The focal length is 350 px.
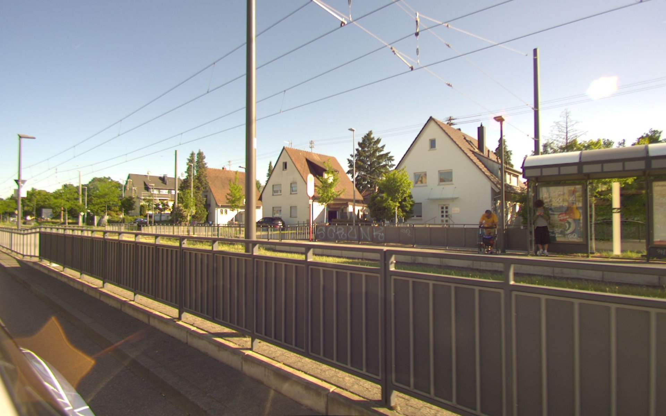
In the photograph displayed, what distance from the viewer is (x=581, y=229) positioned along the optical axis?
35.0 ft

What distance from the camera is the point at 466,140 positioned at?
32.0 meters

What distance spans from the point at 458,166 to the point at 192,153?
128 ft

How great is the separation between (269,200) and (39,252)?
3379cm

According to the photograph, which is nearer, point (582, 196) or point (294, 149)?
point (582, 196)

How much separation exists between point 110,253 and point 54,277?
119 inches

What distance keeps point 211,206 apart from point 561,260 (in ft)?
163

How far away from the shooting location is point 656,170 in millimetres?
9557

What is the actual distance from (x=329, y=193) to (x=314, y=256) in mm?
13589

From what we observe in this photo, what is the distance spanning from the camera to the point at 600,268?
26.9 ft

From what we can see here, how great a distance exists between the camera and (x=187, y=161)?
51.3m

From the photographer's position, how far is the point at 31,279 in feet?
24.4

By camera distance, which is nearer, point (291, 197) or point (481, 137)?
point (481, 137)

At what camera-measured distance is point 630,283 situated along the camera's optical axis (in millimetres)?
7459

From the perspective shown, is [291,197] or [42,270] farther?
[291,197]

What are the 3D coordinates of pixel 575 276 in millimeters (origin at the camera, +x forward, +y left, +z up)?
(8406, -6030, -1656)

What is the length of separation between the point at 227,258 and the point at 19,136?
9.98m

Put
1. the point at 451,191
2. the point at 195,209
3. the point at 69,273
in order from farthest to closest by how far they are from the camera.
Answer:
the point at 195,209
the point at 451,191
the point at 69,273

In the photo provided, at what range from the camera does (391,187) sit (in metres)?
22.3

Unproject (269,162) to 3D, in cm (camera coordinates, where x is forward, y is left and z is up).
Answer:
(7814, 1320, 974)

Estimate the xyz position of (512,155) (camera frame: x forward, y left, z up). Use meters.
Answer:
(50.63, -27.02, 7.38)

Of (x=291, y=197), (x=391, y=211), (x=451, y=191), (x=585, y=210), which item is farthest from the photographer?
(x=291, y=197)

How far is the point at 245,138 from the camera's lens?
3.46m
